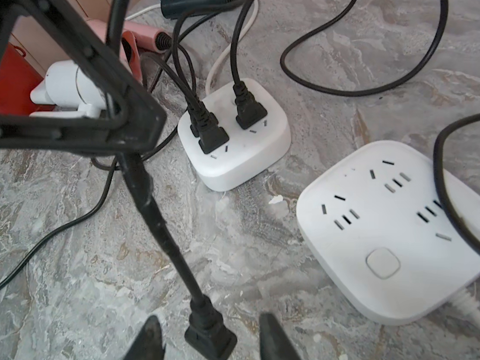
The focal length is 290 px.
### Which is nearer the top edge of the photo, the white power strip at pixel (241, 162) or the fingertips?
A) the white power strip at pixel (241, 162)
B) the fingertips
A

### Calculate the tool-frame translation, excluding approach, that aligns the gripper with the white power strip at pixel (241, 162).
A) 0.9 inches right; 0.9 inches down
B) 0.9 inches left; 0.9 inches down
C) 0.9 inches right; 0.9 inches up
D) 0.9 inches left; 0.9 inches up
A

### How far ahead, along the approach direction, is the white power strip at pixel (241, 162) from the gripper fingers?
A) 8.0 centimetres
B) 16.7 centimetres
B

